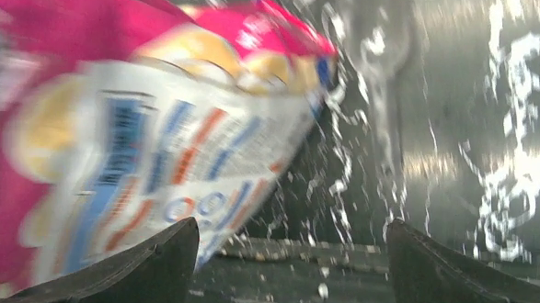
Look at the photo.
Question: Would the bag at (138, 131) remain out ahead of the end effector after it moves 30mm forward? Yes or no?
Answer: Yes

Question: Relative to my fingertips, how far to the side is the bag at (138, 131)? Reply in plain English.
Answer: The off-center distance of the bag at (138, 131) from the gripper centerline is 83mm left.

